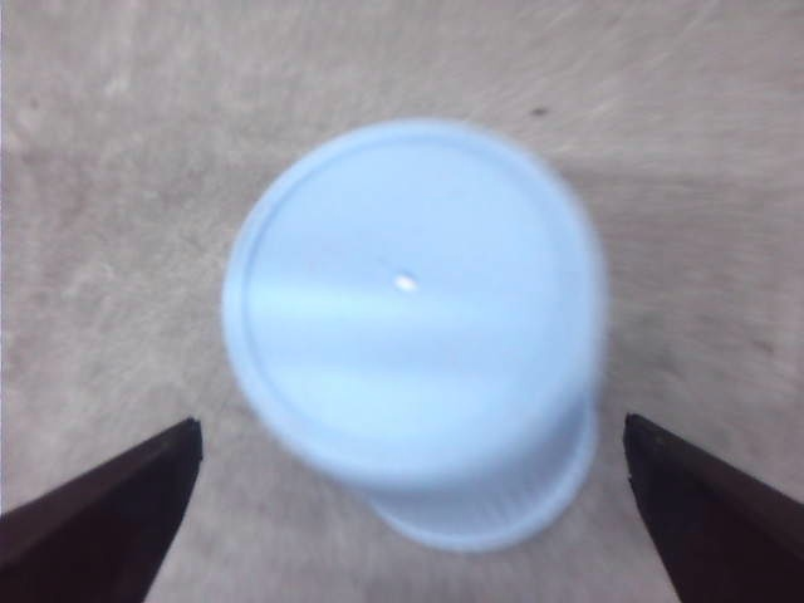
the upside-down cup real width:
6 cm
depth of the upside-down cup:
8 cm
